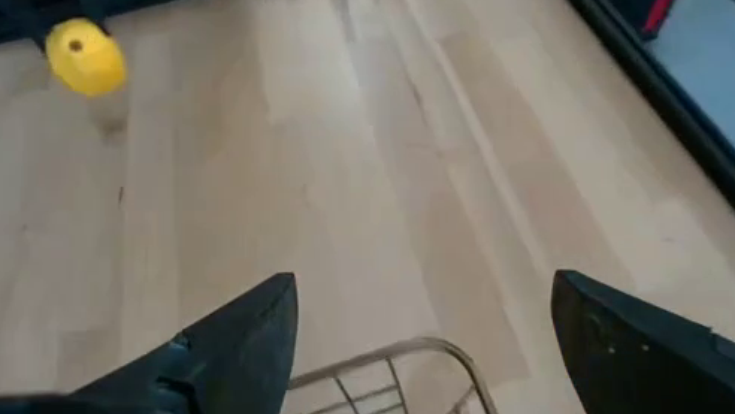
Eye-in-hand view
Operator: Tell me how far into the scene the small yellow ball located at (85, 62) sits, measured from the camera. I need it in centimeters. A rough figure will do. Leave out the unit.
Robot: 33
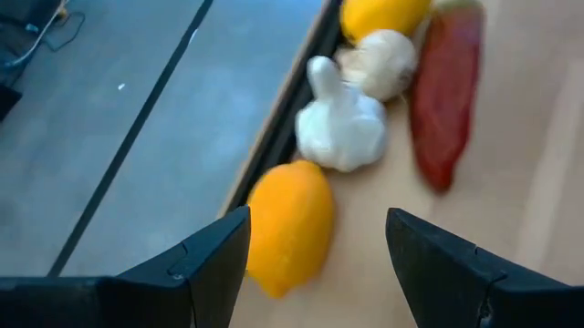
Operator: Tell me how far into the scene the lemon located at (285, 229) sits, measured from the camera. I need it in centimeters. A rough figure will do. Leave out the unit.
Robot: 15
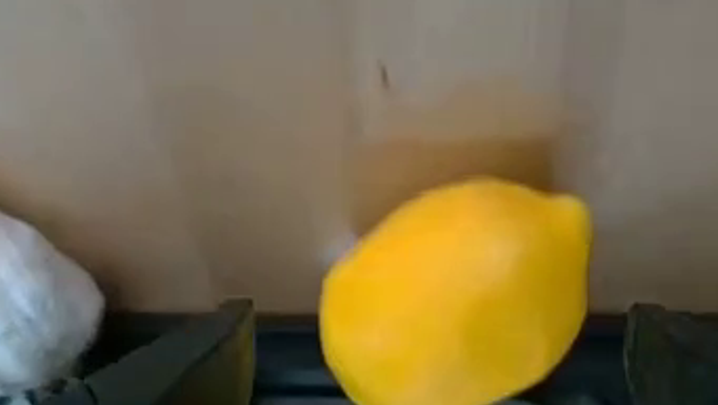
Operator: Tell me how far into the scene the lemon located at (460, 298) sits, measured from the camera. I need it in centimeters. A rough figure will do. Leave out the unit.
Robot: 14
